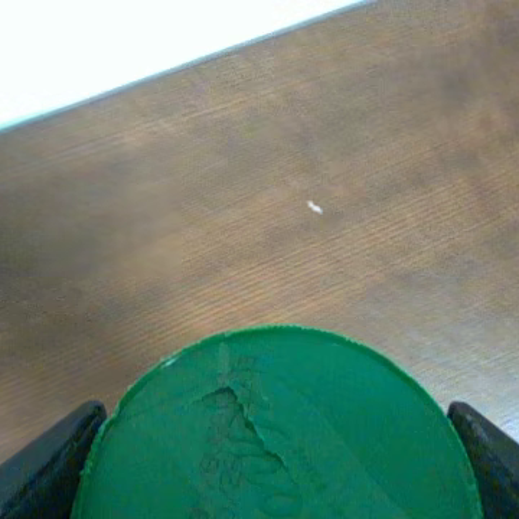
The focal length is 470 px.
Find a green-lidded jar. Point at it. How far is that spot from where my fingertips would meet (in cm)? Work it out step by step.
Where the fingertips would meet: at (268, 429), depth ≈ 9.5 cm
Green-lidded jar: at (276, 424), depth ≈ 7.1 cm
Forward = object depth - fingertip depth = 7.1 - 9.5 = -2.4 cm
Right of the fingertips ≈ 0.1 cm
Down from the fingertips ≈ -1.0 cm
Straight-line distance = sqrt(forward^2 + right^2 + down^2) = sqrt((-2.4)^2 + 0.1^2 + (-1.0)^2) = 2.6 cm
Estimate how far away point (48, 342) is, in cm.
21.7
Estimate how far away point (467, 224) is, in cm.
24.1
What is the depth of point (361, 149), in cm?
24.6
